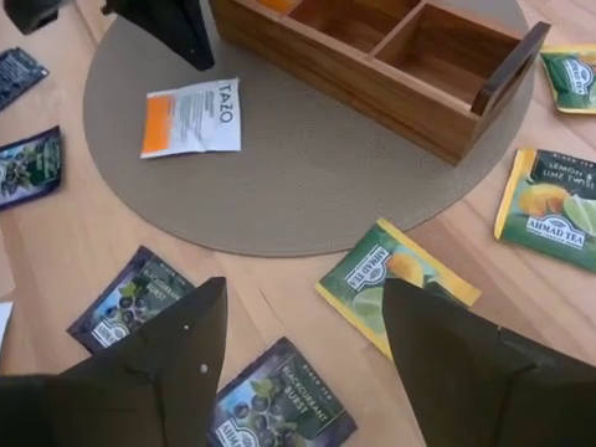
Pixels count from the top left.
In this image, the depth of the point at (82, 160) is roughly 0.32 meters.
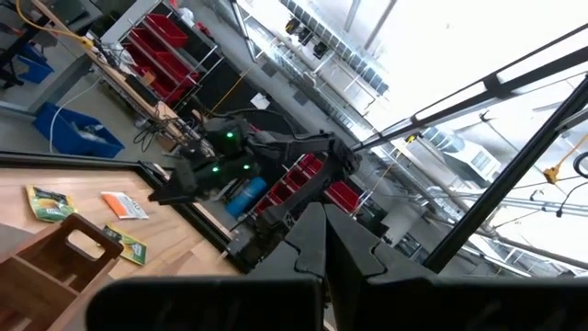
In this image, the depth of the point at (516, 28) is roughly 2.14 meters.
